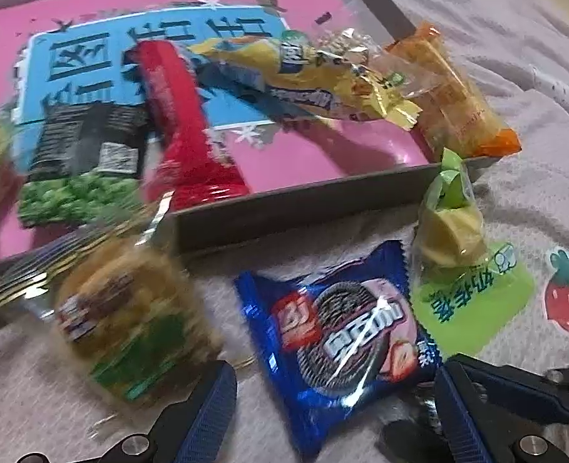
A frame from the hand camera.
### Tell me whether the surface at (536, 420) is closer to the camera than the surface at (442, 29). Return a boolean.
true

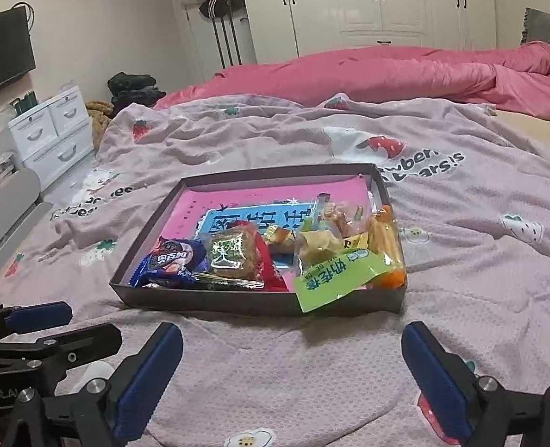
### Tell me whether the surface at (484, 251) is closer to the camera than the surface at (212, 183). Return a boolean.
true

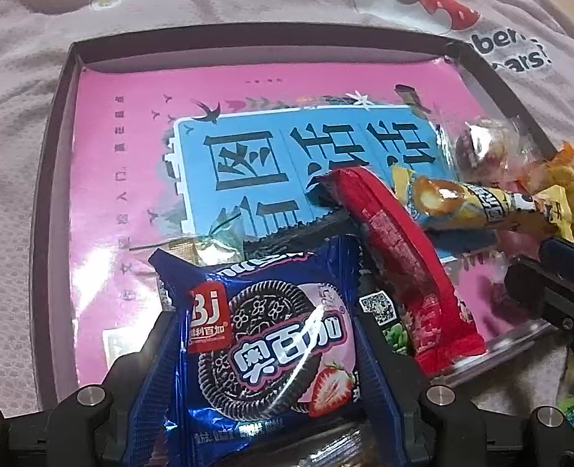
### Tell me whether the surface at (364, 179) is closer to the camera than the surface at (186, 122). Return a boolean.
true

